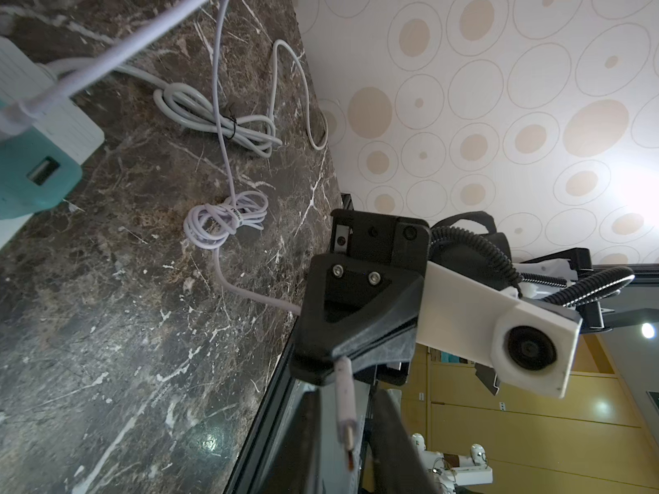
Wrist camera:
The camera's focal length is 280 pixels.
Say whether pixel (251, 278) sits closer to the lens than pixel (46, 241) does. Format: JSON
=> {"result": false}
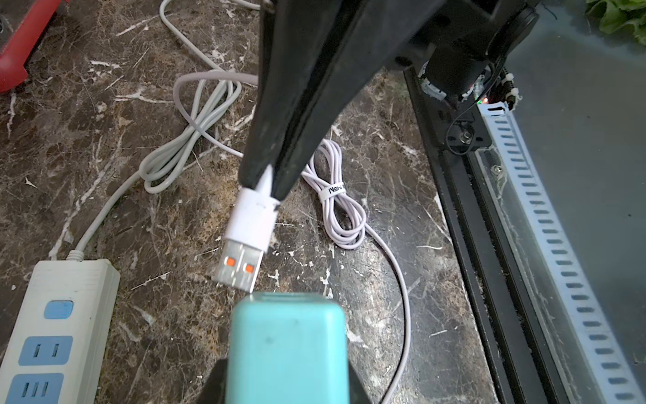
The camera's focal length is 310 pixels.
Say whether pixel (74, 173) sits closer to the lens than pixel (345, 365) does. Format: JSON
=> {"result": false}
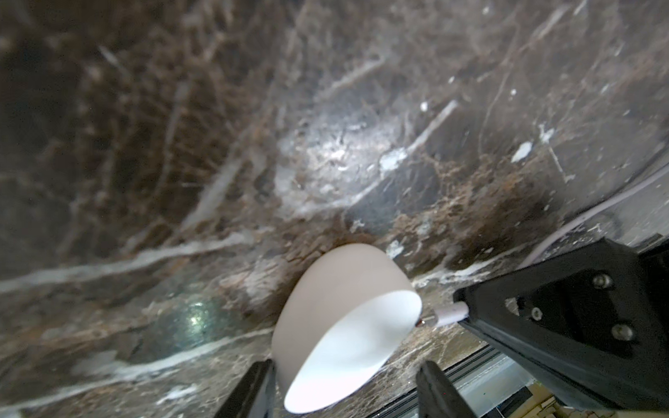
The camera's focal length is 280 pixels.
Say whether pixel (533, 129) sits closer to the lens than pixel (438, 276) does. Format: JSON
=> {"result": true}
